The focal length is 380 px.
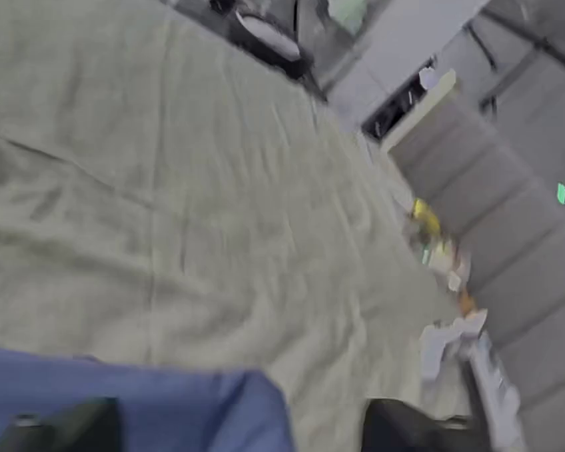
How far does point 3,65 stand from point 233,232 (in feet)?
1.179

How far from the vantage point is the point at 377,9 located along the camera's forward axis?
3592 mm

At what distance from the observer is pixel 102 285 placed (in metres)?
0.277

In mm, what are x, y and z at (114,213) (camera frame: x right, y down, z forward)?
(-158, -12, 335)

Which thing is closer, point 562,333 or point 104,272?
point 104,272

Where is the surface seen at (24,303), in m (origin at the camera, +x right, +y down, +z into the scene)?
(-0.178, 0.054, 0.218)

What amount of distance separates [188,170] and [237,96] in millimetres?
394

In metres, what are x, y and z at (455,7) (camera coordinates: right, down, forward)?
(1.414, -1.734, 2.528)

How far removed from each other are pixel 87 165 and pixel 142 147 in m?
0.098

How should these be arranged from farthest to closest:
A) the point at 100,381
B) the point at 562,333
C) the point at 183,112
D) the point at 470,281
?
the point at 470,281, the point at 562,333, the point at 183,112, the point at 100,381

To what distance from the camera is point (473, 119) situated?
1.100m

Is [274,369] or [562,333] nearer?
[274,369]

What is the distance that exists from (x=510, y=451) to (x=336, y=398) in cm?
54.1

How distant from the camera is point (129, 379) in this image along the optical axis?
0.229m

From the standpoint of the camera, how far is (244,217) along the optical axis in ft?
1.625

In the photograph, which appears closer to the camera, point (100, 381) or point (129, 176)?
point (100, 381)

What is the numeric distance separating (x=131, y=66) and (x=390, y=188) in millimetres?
856

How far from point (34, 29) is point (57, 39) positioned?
0.143 feet

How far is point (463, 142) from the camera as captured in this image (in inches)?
43.40

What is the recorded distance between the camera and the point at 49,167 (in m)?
0.310

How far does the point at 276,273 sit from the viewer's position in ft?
1.514

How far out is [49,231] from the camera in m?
0.270

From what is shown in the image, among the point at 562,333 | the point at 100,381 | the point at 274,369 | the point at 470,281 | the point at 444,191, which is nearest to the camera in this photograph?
the point at 100,381
